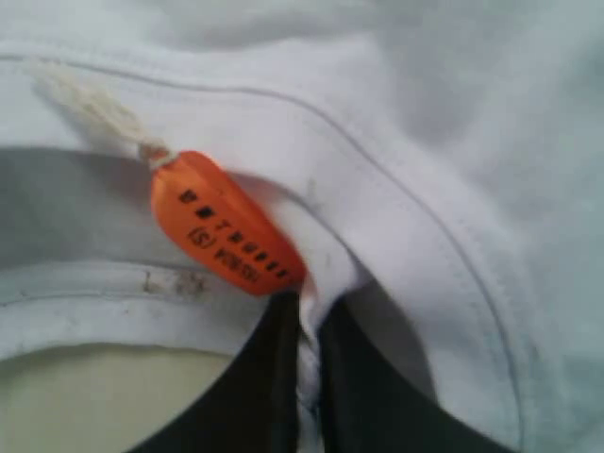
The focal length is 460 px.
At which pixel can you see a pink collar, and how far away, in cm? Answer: There isn't a pink collar in this view.
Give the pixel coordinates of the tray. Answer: I don't see any tray in this image.
